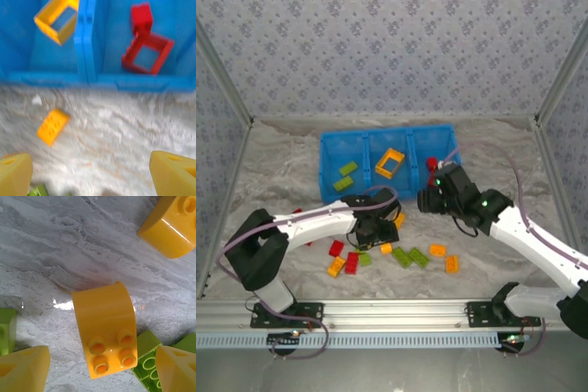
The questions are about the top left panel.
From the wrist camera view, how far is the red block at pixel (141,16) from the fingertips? Close to 26.6 cm.
